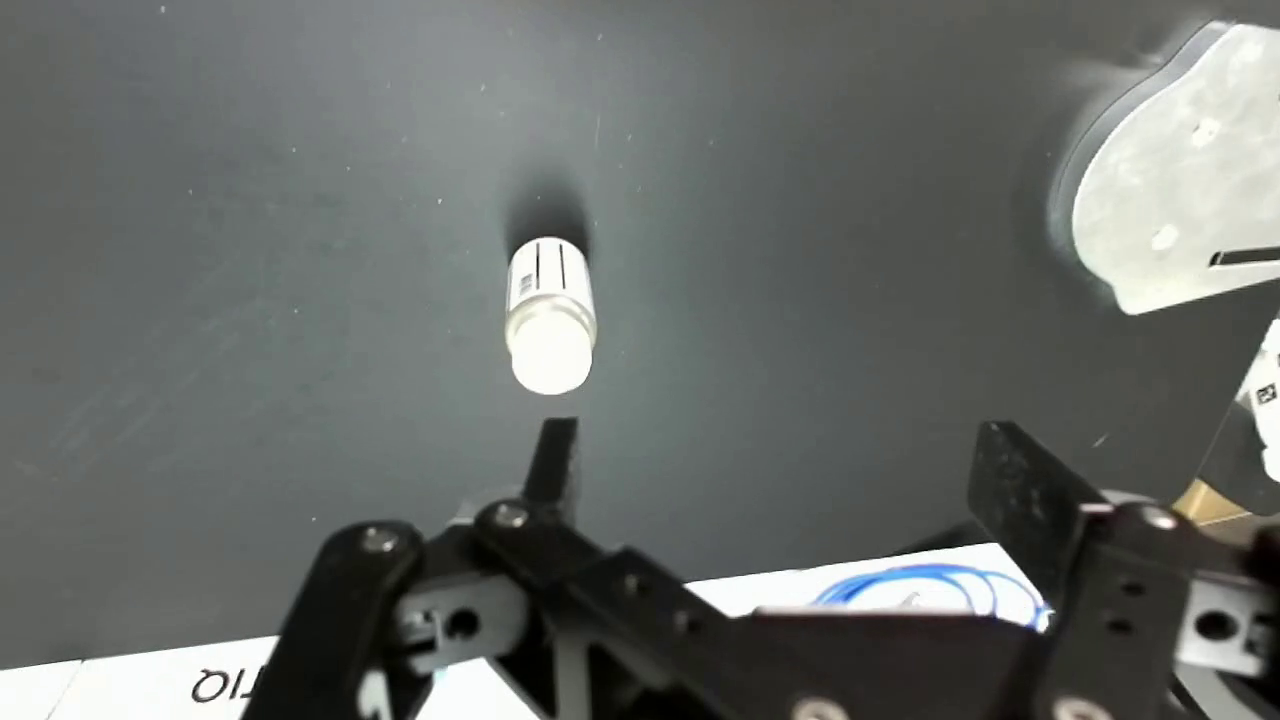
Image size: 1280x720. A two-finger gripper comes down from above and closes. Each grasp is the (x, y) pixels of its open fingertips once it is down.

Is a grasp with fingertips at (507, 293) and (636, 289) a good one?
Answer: No

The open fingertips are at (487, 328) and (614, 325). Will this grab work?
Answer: Yes

